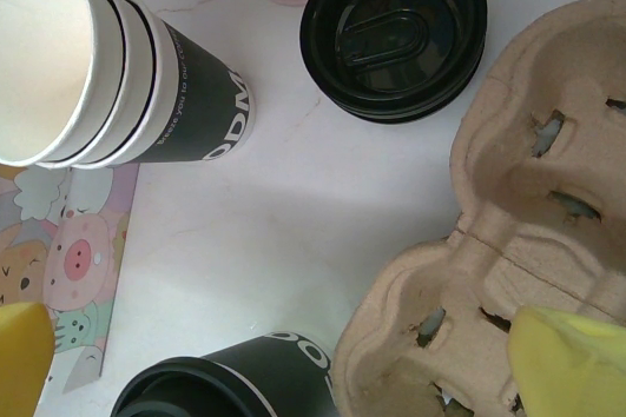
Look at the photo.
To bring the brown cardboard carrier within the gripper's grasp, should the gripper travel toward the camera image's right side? Yes
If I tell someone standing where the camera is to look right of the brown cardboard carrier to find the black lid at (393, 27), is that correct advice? No
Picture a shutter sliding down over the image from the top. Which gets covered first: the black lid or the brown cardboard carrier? The black lid
